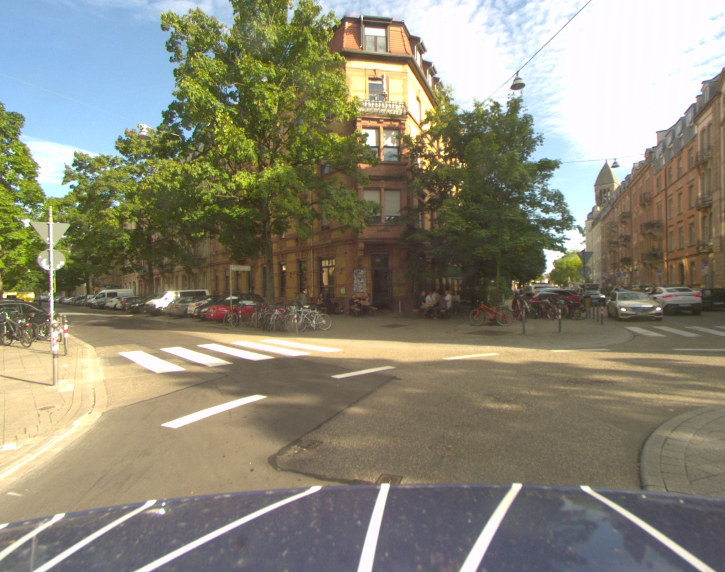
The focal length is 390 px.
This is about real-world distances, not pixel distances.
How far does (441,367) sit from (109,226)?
131ft

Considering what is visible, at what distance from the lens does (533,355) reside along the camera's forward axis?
31.0 ft

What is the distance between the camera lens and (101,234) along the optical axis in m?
34.1

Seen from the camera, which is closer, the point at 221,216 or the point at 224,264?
the point at 221,216

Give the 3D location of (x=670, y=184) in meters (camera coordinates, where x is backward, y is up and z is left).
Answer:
(-38.27, 10.49, -31.78)

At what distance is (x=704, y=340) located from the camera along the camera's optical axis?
10.9 m

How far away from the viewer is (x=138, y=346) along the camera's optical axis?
13.0 m

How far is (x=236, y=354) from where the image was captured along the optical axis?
10.9 meters

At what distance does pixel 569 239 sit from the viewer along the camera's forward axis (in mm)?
14517

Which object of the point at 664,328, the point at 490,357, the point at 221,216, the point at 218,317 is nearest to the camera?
the point at 490,357

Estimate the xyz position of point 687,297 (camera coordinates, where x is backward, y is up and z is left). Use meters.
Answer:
(-19.39, -0.59, -17.11)

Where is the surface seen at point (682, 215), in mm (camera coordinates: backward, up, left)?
(-34898, 6619, -30294)

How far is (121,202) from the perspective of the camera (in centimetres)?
3279

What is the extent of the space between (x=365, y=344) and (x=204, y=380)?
5.61 metres

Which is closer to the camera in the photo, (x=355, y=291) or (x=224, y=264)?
(x=355, y=291)

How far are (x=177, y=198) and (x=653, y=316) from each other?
23.7 m

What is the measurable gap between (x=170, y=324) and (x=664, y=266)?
46.7m

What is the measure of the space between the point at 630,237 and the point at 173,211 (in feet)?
196

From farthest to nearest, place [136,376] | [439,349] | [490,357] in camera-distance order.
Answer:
[439,349], [490,357], [136,376]

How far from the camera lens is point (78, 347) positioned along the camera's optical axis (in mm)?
13452

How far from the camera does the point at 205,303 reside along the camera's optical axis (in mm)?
25421

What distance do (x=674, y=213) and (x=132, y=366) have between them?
47836 millimetres

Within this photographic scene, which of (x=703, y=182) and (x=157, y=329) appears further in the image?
(x=703, y=182)
